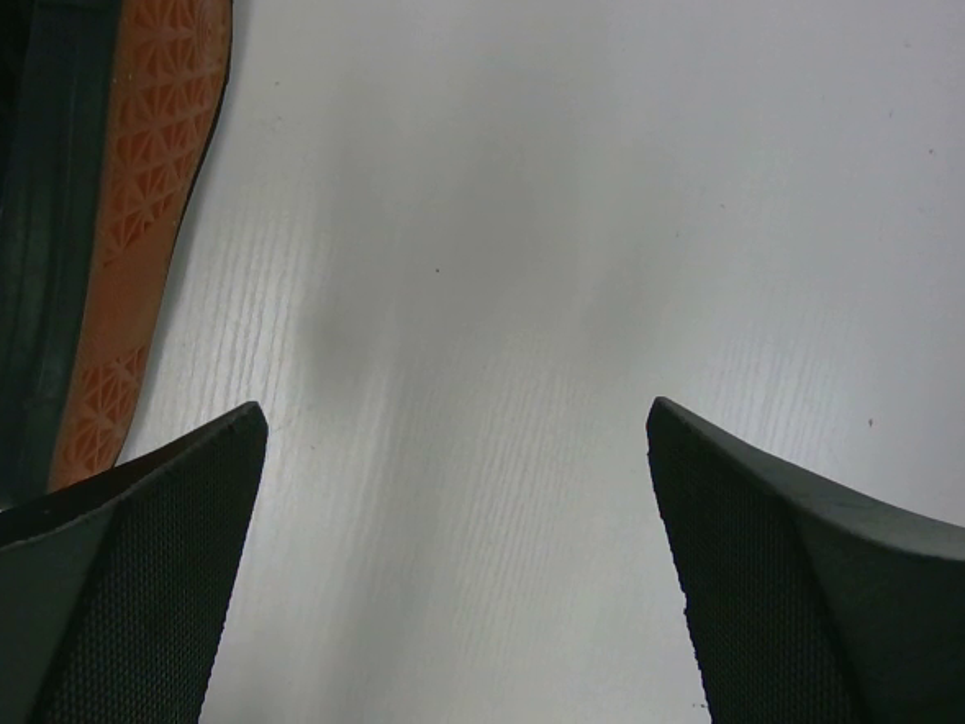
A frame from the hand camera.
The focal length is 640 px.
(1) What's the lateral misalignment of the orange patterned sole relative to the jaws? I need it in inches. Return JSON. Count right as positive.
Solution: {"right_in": -3.5}
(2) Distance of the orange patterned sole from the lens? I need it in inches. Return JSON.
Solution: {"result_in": 7.9}
